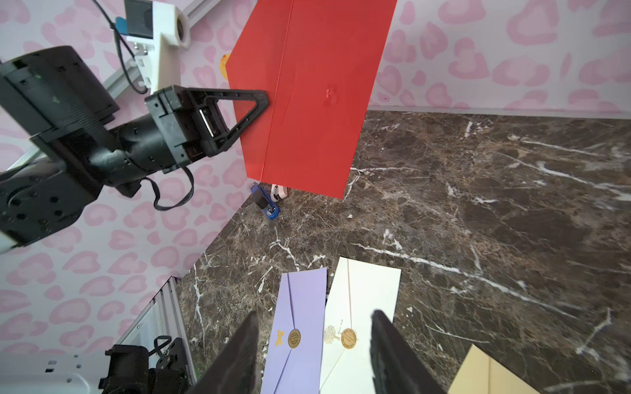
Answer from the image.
Input: How much lateral travel brings the tool tip in line with the gold seal at [294, 335]? I need it in inches. Count right as positive.
Output: -1.3
Input: Relative to the gripper, how far over to the left or right is the lilac envelope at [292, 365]? I need it in inches. Use signs: + is right.
Output: -1.4
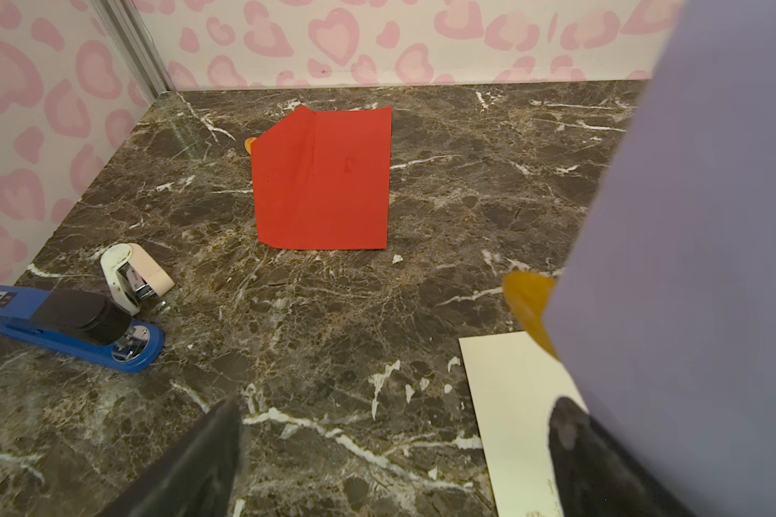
Input: How much lateral travel brings the tool tip in line with the red envelope? I need it in inches. Positive means right.
Output: -3.2
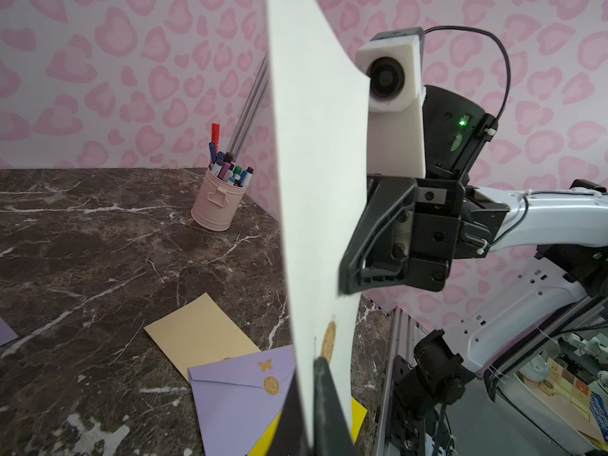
Input: How much lateral travel brings the tool tip in line with the gold seal at [271, 382]? I need it in inches. Positive means right.
Output: -2.4
